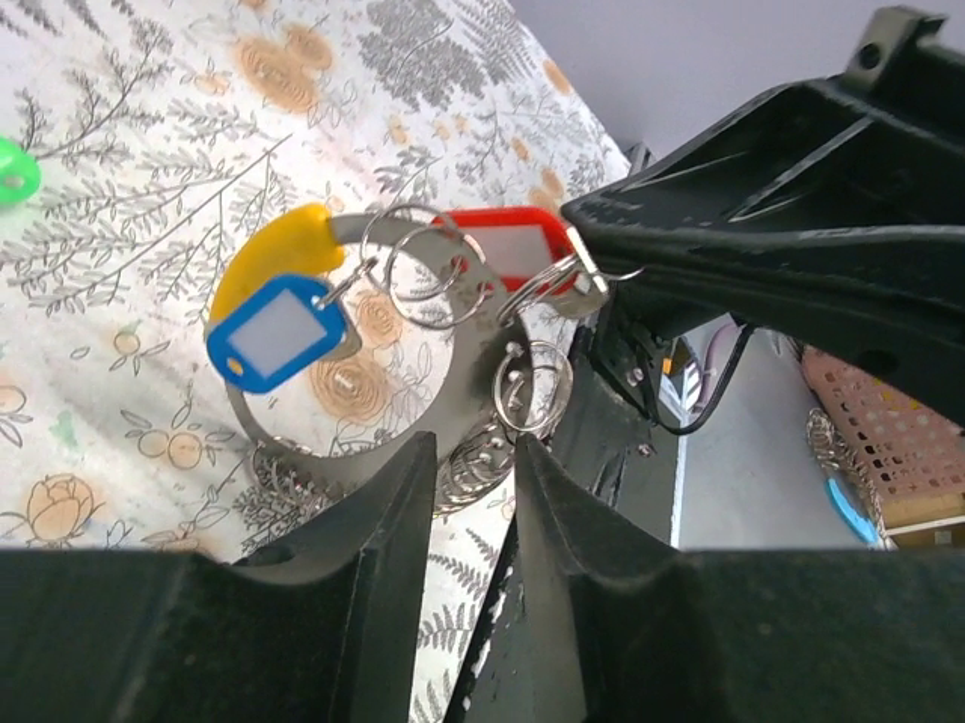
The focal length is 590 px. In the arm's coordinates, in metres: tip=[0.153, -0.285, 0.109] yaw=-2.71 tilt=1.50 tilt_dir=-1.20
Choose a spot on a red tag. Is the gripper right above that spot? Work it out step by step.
Red tag: at (505, 243)
Spot straight below the gripper: (283, 533)
Offset right in the picture ≈ -0.019 m, after correcting for the viewing angle (in raw pixels, the point is right of the landing spot)
Offset up in the picture ≈ 0.033 m
Picture right, in the arm's axes = (cos(yaw), sin(yaw)) = (cos(-2.71), sin(-2.71)) = (-0.908, -0.418)
Picture up, in the arm's axes = (-sin(yaw), cos(yaw)) = (0.418, -0.908)
Move = offset right × picture right + offset up × picture up = -0.019 × (-0.908, -0.418) + 0.033 × (0.418, -0.908) = (0.031, -0.022) m
Goal = tip + move = (0.153, -0.285) + (0.031, -0.022) = (0.184, -0.307) m
Length of the move = √(0.031² + (-0.022)²) = 0.038 m
Lined up (within 0.02 m)? 0.038 ≥ 0.02, so no
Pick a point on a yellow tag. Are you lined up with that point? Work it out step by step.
Yellow tag: at (273, 249)
Spot straight below the gripper: (283, 533)
Offset right in the picture ≈ -0.055 m
Offset up in the picture ≈ 0.044 m
Picture right, in the arm's axes = (cos(yaw), sin(yaw)) = (cos(-2.71), sin(-2.71)) = (-0.908, -0.418)
Picture up, in the arm's axes = (-sin(yaw), cos(yaw)) = (0.418, -0.908)
Move = offset right × picture right + offset up × picture up = -0.055 × (-0.908, -0.418) + 0.044 × (0.418, -0.908) = (0.068, -0.017) m
Goal = tip + move = (0.153, -0.285) + (0.068, -0.017) = (0.221, -0.302) m
Length of the move = √(0.068² + (-0.017)²) = 0.070 m
Lined up (within 0.02 m)? 0.070 ≥ 0.02, so no
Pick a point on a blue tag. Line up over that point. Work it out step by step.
Blue tag: at (279, 333)
Spot straight below the gripper: (283, 533)
Offset right in the picture ≈ -0.045 m
Offset up in the picture ≈ 0.025 m
Picture right, in the arm's axes = (cos(yaw), sin(yaw)) = (cos(-2.71), sin(-2.71)) = (-0.908, -0.418)
Picture up, in the arm's axes = (-sin(yaw), cos(yaw)) = (0.418, -0.908)
Move = offset right × picture right + offset up × picture up = -0.045 × (-0.908, -0.418) + 0.025 × (0.418, -0.908) = (0.051, -0.004) m
Goal = tip + move = (0.153, -0.285) + (0.051, -0.004) = (0.204, -0.289) m
Length of the move = √(0.051² + (-0.004)²) = 0.051 m
Lined up before the move (within 0.02 m)? 0.051 ≥ 0.02, so no
